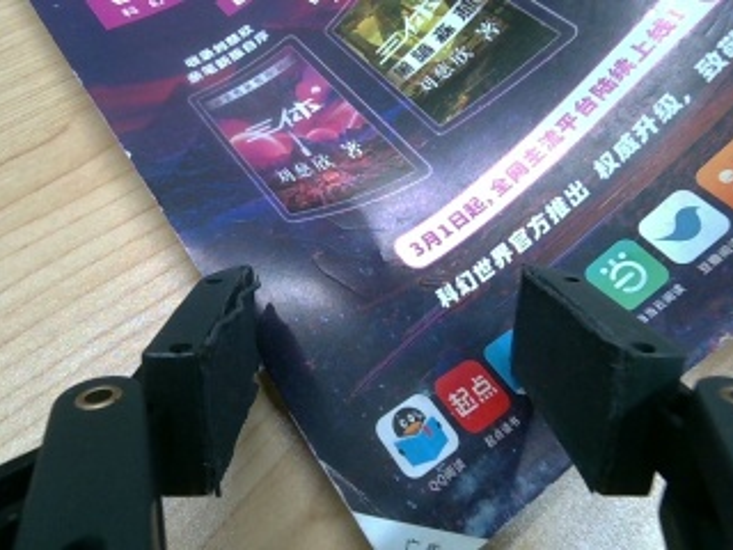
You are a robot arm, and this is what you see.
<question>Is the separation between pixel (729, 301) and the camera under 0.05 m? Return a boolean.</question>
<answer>false</answer>
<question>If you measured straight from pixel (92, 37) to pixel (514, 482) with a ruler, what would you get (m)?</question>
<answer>0.172 m</answer>
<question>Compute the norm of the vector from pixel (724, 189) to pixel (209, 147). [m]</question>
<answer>0.113 m</answer>
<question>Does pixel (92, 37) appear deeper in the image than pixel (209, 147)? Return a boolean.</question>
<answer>true</answer>
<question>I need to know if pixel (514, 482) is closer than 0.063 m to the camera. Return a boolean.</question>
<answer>false</answer>
